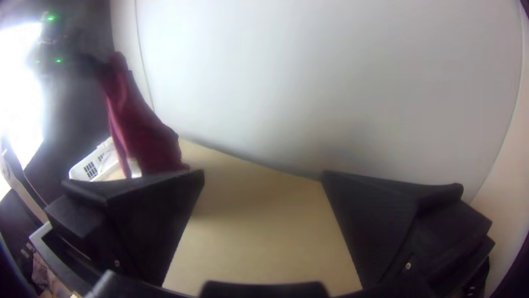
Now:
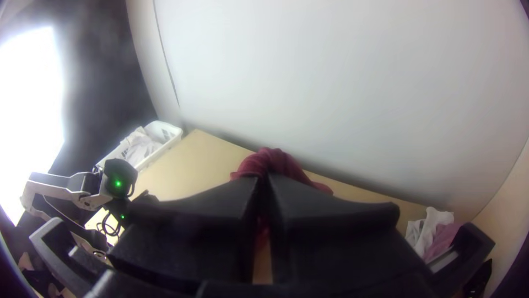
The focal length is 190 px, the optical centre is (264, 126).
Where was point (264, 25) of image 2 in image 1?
[233, 27]
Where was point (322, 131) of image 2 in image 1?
[290, 129]
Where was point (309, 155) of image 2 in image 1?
[279, 156]
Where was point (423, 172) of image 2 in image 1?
[400, 165]
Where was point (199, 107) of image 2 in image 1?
[173, 113]
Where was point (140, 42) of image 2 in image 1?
[121, 49]
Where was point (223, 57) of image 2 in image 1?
[195, 61]
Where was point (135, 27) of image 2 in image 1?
[117, 35]
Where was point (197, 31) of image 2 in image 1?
[173, 37]
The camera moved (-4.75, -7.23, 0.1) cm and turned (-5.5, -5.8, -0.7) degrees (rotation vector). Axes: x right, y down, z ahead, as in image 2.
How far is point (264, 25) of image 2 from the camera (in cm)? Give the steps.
In image 1: (233, 27)
Lens distortion: too large to triangulate
Depth by eye ~ 57.4 cm
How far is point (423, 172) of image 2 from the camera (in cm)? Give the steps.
In image 1: (400, 165)
Lens distortion: too large to triangulate
Depth by eye ~ 48.7 cm
